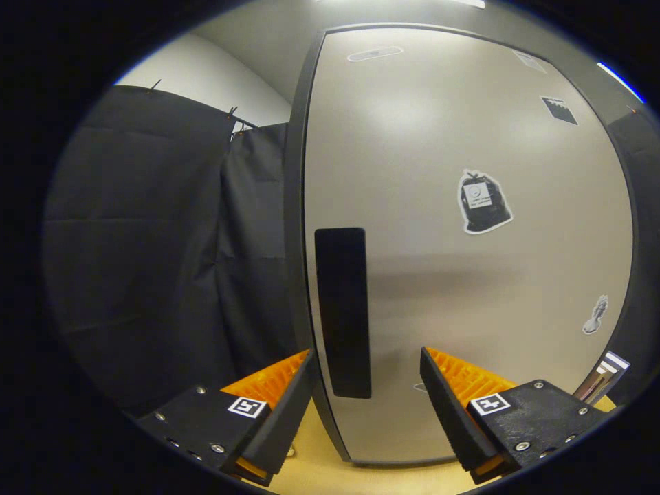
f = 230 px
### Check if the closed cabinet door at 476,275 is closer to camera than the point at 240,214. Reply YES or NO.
YES.

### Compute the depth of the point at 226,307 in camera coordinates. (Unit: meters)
0.988m.

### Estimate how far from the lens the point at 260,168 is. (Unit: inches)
39.5in.

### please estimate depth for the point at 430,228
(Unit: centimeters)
13.7cm.

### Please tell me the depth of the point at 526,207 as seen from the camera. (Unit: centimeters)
11.5cm.

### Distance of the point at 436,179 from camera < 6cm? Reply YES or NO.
NO.

